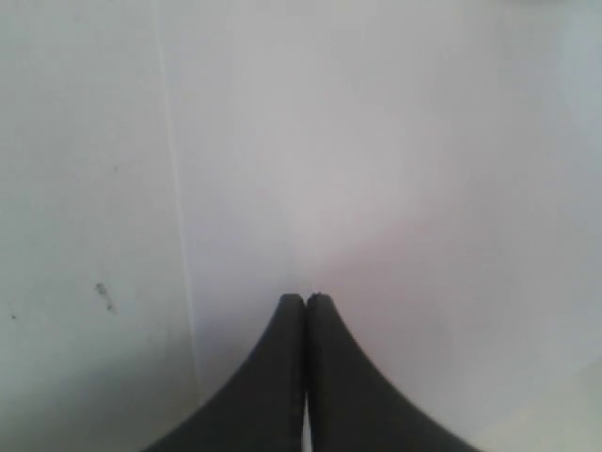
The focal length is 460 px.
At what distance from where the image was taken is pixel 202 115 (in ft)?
0.42

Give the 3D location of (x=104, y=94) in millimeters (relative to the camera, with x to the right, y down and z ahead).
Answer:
(-48, -27, 114)

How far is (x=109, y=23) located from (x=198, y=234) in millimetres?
58

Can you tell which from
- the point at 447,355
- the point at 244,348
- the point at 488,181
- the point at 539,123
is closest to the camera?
the point at 244,348

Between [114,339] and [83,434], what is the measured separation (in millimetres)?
20

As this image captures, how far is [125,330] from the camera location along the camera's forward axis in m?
0.11

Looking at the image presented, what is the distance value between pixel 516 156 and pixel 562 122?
2.25 inches

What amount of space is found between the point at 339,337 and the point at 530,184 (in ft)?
0.56

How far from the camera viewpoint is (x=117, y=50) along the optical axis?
0.388 ft

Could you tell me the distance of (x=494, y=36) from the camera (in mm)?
228

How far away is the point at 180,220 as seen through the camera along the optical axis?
119mm

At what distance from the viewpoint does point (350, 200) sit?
6.09 inches

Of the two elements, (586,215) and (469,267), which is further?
(586,215)

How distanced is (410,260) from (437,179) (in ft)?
0.12

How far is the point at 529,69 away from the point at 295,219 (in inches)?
6.84

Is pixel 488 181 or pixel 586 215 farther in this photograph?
pixel 586 215

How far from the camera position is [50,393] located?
3.82 inches

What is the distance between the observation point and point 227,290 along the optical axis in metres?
0.12

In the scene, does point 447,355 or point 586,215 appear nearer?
point 447,355

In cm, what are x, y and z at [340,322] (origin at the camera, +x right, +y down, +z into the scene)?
(0.9, 2.5, 10.0)

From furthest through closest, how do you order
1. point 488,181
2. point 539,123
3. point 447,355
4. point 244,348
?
1. point 539,123
2. point 488,181
3. point 447,355
4. point 244,348

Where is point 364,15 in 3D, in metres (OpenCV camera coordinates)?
(0.024, -0.071, 0.176)

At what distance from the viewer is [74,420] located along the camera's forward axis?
0.10 metres
